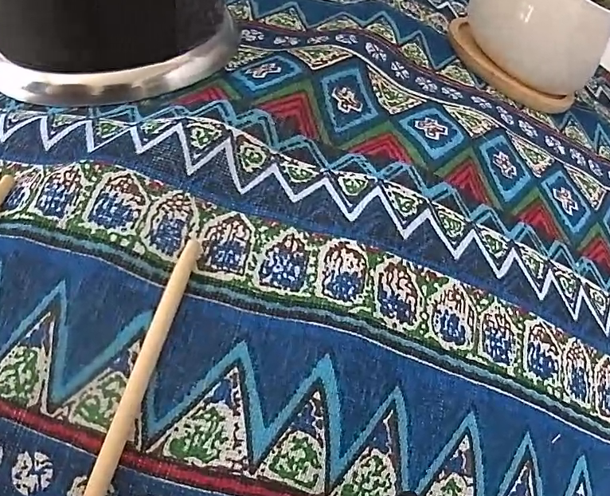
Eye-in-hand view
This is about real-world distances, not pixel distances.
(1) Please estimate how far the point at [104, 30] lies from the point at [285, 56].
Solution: Best guess: 0.079 meters.
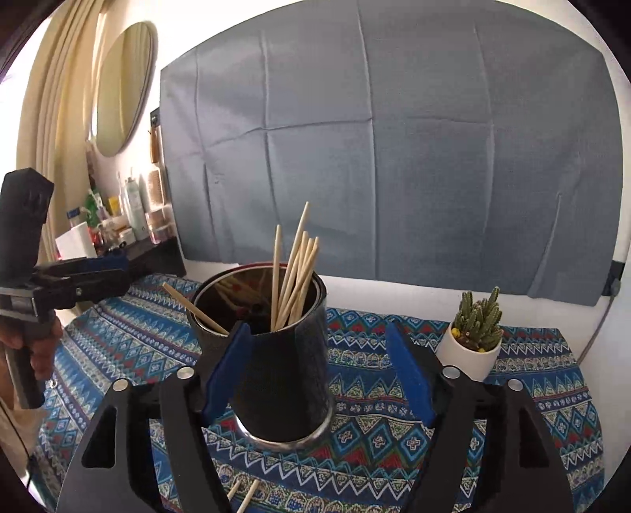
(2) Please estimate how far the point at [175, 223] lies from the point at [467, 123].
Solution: Best guess: 0.772 meters.
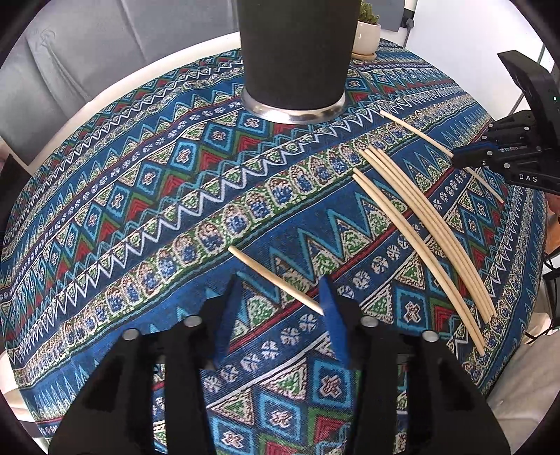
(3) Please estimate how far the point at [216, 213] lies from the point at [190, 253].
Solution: Best guess: 0.033 meters.
